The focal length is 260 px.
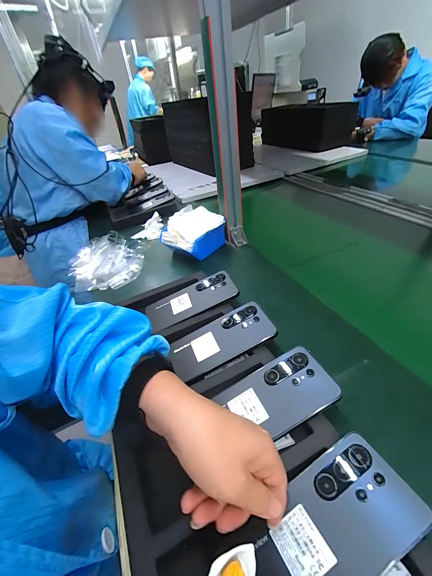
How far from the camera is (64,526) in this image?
0.19 m

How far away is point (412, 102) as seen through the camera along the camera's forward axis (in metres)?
1.41

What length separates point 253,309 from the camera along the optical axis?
15.69 inches

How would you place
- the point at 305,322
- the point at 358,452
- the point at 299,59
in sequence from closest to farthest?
1. the point at 358,452
2. the point at 305,322
3. the point at 299,59

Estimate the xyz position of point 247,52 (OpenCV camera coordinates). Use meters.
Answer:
(0.229, -1.714, 1.868)

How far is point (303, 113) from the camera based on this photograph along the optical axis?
1304mm

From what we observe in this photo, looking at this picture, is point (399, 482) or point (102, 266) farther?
point (102, 266)

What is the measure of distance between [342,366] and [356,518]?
0.570ft

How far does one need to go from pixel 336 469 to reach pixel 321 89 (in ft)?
8.85

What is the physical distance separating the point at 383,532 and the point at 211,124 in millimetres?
660

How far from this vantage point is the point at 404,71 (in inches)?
55.80

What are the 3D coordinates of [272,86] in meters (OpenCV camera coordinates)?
(0.467, -1.657, 2.105)

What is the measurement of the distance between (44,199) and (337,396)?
107.6cm

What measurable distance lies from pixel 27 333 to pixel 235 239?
20.47 inches

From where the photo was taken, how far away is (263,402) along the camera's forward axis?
0.30 m

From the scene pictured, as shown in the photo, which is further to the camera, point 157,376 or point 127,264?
point 127,264

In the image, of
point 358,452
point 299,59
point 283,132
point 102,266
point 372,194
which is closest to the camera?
point 358,452

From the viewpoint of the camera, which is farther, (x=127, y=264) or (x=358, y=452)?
(x=127, y=264)

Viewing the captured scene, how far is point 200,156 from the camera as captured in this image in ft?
4.00

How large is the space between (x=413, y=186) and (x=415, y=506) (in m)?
1.82

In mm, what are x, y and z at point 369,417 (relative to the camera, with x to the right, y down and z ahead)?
(179, 151, 299)

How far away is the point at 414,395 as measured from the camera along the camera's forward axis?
0.31 meters

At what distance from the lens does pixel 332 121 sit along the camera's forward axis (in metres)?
1.25
